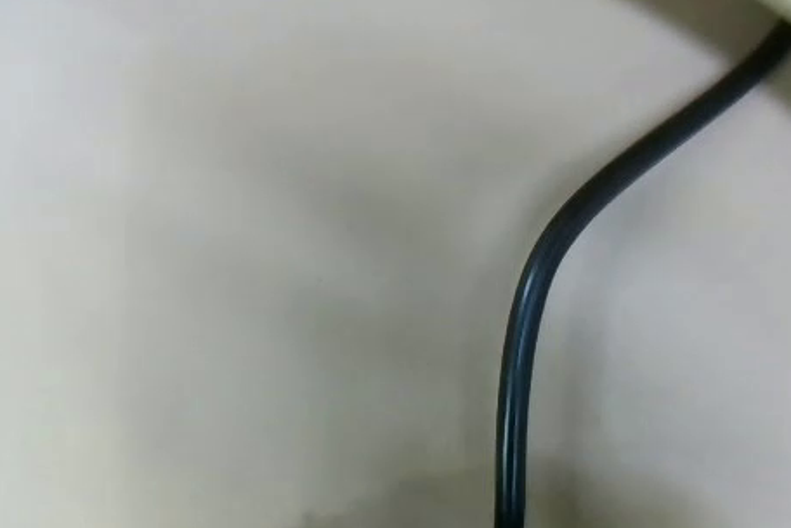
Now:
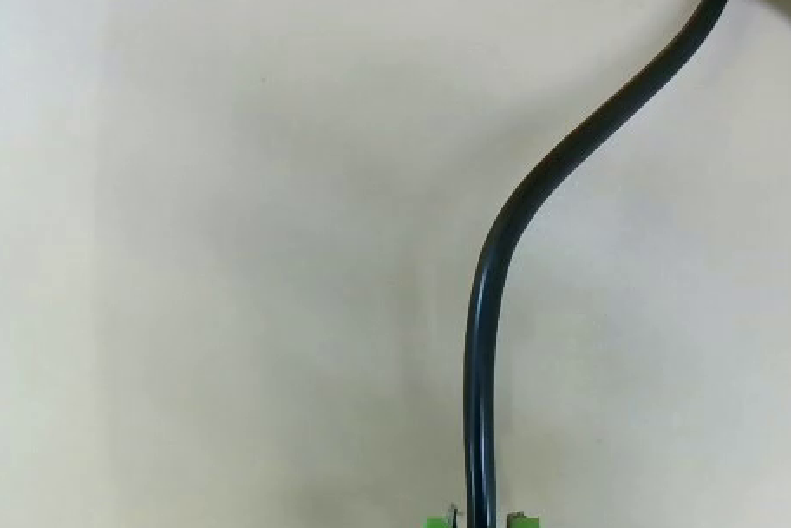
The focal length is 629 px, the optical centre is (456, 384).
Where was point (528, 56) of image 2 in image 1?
[633, 268]
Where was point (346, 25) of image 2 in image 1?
[420, 215]
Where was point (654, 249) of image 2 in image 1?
[747, 483]
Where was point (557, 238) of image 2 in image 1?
[647, 476]
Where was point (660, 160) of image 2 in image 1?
[763, 389]
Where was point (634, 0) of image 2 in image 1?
[753, 199]
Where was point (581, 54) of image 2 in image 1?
[693, 266]
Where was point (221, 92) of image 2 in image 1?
[267, 286]
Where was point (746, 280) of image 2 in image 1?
out of view
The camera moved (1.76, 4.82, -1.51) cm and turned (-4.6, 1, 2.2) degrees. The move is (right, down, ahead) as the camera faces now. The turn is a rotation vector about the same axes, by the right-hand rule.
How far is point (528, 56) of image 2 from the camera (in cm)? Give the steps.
Match in image 1: (633, 268)
Lens distortion: too large to triangulate
Depth: about 15.2 cm
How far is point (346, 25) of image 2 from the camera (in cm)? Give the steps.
Match in image 1: (420, 215)
Lens distortion: too large to triangulate
Depth: about 14.8 cm
